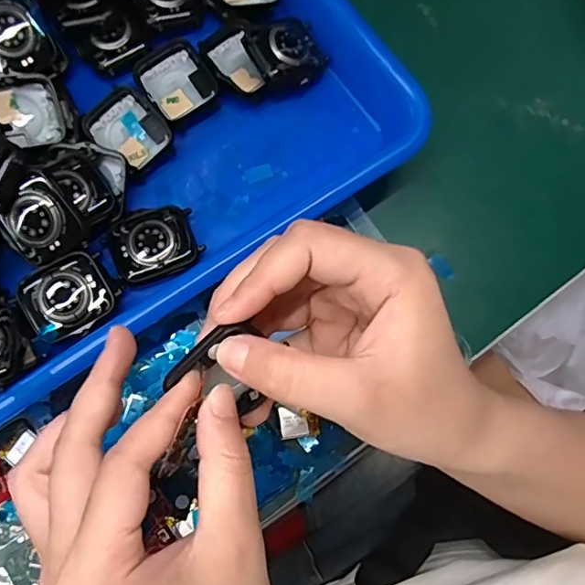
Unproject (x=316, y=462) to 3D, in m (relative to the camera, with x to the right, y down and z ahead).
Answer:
(0.012, 0.085, 0.257)

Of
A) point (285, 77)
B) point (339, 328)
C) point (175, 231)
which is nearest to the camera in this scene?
point (339, 328)

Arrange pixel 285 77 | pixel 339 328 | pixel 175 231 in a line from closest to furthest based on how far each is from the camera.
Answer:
pixel 339 328 → pixel 175 231 → pixel 285 77

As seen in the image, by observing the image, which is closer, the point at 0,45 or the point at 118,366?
the point at 118,366

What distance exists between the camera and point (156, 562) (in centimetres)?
15.4

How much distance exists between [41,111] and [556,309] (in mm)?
652

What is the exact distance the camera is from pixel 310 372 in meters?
0.178

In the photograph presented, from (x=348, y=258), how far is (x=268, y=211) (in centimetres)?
11.4

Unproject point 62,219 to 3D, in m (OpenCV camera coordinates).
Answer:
(-0.110, -0.034, 0.248)

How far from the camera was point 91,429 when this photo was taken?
178mm

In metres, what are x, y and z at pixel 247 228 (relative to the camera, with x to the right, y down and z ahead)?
(-0.025, -0.033, 0.288)

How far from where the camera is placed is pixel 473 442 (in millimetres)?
205

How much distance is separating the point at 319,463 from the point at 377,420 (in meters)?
0.086

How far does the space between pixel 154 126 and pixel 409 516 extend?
31.2 centimetres

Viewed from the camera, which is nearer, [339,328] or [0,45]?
[339,328]

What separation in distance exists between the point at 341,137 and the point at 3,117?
18.0 cm

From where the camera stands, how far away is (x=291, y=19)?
321mm

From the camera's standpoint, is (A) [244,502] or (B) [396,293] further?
(B) [396,293]

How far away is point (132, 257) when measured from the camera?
264 mm

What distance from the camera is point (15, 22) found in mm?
280

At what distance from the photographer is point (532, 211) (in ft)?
1.096

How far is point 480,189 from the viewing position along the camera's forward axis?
1.105ft

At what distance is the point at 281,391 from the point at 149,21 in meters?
0.235
